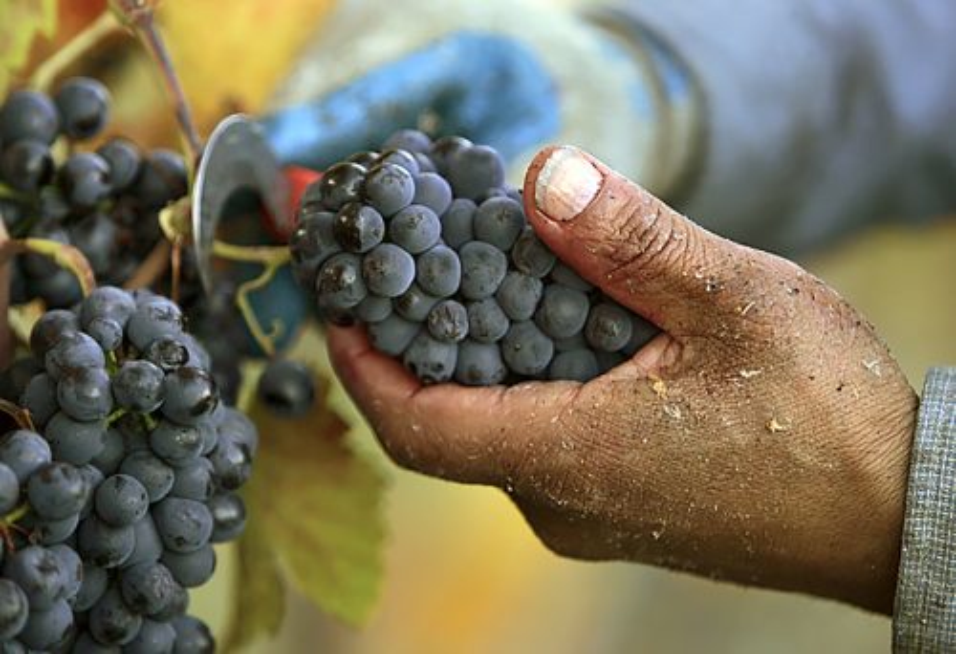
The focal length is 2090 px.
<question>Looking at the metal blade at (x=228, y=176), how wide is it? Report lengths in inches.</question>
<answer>Something like 1 inch.</answer>
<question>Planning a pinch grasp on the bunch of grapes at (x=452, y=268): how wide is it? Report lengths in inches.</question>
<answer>Looks like 2 inches.</answer>
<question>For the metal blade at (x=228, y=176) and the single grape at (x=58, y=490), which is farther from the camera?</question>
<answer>The metal blade is further.</answer>
